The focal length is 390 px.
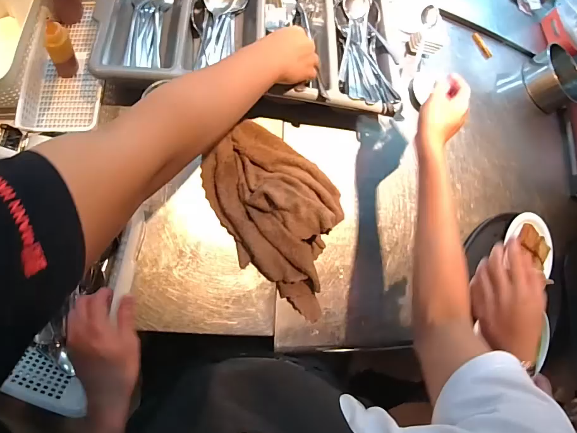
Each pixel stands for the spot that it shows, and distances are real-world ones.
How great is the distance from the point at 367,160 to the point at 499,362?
450 millimetres

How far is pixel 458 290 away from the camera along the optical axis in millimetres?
441

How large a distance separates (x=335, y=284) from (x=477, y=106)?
541 millimetres

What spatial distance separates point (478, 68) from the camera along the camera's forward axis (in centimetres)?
87.1

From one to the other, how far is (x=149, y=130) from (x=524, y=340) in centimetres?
46.6

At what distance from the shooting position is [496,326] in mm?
407

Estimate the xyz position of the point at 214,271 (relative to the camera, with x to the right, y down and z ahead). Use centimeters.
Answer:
(-11.2, 8.4, 57.9)

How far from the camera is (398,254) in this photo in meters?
0.682

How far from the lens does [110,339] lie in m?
0.371

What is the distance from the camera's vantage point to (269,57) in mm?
445

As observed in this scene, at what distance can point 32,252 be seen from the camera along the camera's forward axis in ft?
0.600

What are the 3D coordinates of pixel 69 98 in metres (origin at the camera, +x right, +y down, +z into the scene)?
(-0.350, -0.189, 0.532)

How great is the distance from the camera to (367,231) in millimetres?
677

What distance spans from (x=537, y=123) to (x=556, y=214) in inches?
9.82

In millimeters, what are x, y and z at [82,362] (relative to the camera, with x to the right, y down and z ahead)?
(-222, 161, 360)

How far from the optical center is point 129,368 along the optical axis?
37.3 cm
